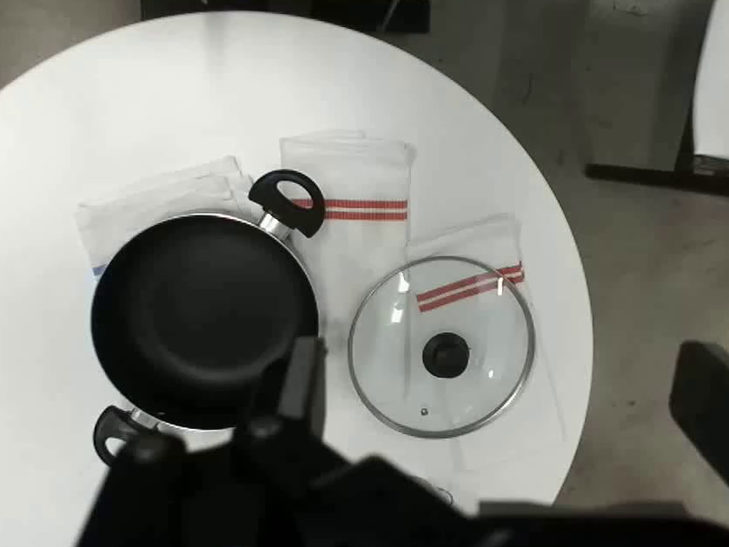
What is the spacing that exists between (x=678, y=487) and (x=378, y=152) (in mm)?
1556

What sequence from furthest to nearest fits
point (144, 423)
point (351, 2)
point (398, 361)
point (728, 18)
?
point (351, 2)
point (728, 18)
point (398, 361)
point (144, 423)

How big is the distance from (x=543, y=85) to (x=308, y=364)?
5.138ft

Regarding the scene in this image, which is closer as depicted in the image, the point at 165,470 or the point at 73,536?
the point at 165,470

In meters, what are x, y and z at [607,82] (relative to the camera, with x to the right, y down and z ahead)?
(0.599, -0.471, 1.572)

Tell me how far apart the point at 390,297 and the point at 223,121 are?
295 mm

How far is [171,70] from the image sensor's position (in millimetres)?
752

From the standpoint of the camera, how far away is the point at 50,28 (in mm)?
1480

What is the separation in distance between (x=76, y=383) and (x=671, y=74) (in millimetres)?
1503

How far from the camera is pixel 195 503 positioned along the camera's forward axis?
0.103 m

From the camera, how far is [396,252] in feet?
2.643

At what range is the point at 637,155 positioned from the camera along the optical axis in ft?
5.291

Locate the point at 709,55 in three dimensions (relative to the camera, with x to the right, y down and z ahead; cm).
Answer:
(57.1, -36.1, 105.5)

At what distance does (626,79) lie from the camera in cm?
157.4

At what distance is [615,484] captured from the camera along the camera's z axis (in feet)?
5.855

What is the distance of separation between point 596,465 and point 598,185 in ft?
2.561

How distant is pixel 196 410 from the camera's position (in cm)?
77.8

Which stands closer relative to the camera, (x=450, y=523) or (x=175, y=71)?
(x=450, y=523)

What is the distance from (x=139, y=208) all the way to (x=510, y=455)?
584 millimetres

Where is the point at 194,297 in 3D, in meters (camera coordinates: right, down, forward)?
(-0.212, 0.031, 0.800)

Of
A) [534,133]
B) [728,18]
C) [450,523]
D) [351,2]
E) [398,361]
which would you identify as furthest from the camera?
[534,133]

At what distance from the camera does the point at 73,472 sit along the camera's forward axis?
0.831 m

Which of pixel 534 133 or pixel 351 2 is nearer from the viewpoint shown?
pixel 351 2
